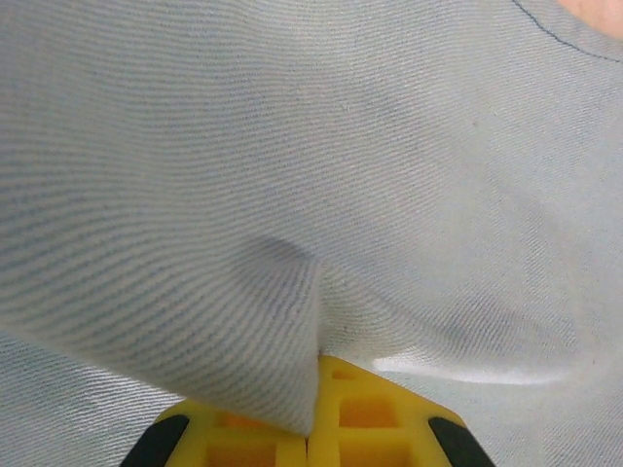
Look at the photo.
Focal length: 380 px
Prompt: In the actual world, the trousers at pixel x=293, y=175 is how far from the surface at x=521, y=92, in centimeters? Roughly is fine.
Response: 11 centimeters

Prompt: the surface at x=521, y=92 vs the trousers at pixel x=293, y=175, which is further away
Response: The farther one is the surface at x=521, y=92.

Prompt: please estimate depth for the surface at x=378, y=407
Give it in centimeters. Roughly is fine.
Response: It's about 7 centimeters away.

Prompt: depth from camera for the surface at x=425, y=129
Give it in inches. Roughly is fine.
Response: Maybe 6 inches.

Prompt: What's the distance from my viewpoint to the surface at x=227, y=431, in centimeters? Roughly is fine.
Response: Around 6 centimeters.

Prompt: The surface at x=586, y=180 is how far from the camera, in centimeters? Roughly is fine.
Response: Depth: 18 centimeters.

